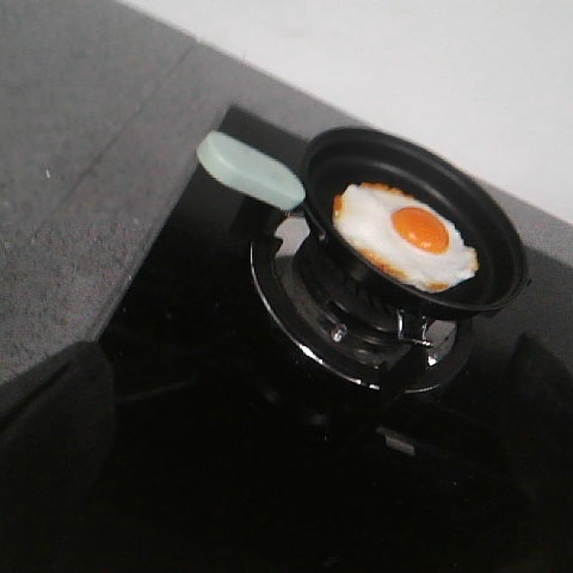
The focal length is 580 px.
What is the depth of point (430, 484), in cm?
34.6
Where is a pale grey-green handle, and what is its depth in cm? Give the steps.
Location: (239, 166)
Edge pixels: (198, 145), (303, 198)
Size in the image = √((303 − 198)² + (198 − 145)²) = 118 px
Actual size ≈ 6.2 cm
Depth = focal length × actual size / size in the image = 580 × 6.2 / 118 = 30.5 cm
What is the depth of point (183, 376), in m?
0.320
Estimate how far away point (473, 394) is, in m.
0.415
